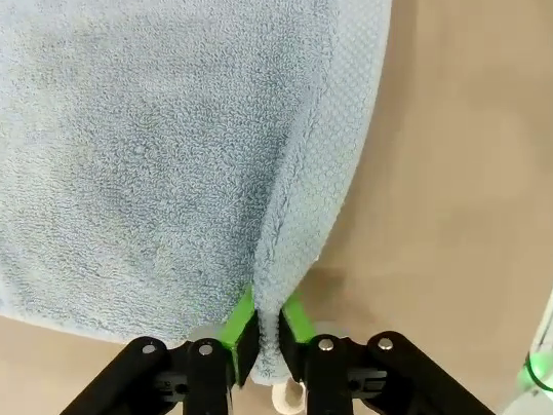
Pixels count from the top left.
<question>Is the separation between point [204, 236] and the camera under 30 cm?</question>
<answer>Yes.</answer>
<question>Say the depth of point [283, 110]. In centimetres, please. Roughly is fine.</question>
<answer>~14 cm.</answer>
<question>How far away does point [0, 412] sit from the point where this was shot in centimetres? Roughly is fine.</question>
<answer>~18 cm.</answer>
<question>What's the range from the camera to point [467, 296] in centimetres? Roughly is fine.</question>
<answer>~16 cm.</answer>
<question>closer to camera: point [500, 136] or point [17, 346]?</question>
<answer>Point [500, 136].</answer>
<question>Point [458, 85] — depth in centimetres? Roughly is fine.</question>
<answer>~14 cm.</answer>
